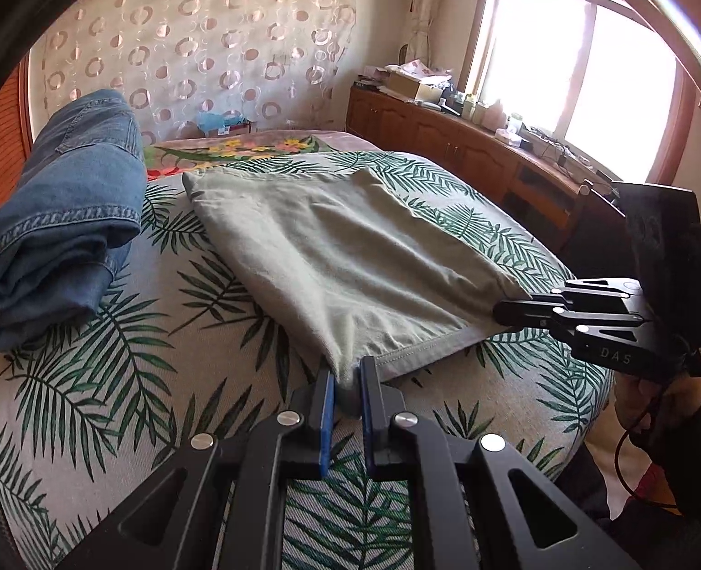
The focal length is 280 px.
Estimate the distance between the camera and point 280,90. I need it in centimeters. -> The distance between the lens and point 280,90 is 157.9 centimeters.
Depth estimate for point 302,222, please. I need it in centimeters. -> Point 302,222 has a depth from the camera of 23.0 centimeters.
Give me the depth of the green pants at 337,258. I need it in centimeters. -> The photo places the green pants at 337,258 at a depth of 20.2 centimeters.
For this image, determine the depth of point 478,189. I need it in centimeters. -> From the lens, point 478,189 is about 130.5 centimeters away.
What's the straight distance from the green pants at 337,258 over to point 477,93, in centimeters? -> The actual distance between the green pants at 337,258 and point 477,93 is close to 202.8 centimeters.
